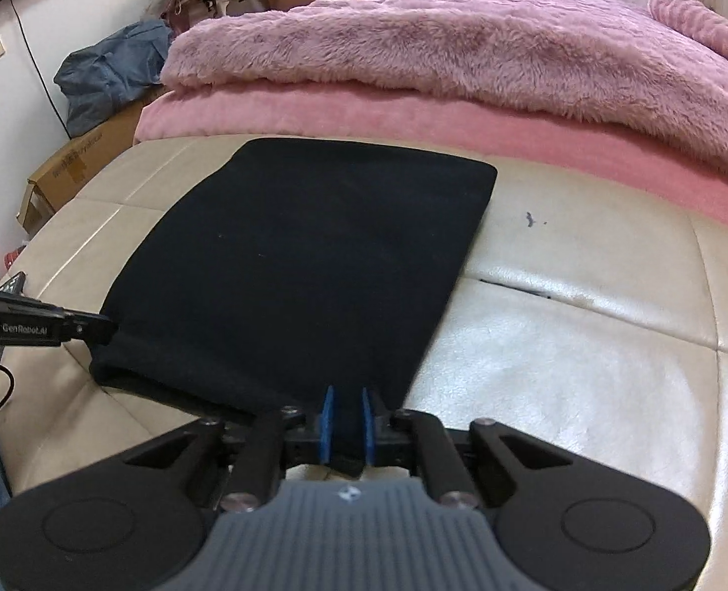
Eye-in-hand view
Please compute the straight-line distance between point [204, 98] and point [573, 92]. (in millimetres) About 525 millimeters.
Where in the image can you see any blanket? [455, 58]
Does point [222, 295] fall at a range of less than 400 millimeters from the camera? Yes.
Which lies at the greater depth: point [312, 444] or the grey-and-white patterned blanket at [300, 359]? Grey-and-white patterned blanket not found.
